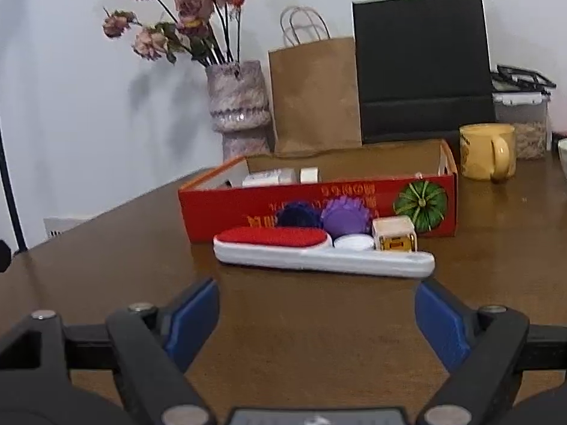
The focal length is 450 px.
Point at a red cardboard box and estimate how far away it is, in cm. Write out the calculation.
Location: (209, 201)
Endpoints: (178, 194), (456, 187)
Span in the image = sqrt((456 - 178)^2 + (194 - 187)^2) = 278 px
True span: about 32.2 cm
Distance from the camera = focal length * true span / span in the image = 450 * 32.2 / 278 = 52.1 cm
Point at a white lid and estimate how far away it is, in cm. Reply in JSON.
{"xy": [506, 98], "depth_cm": 75.9}
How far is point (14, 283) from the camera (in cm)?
46.0
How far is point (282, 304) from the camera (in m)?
0.375
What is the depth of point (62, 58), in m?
1.195
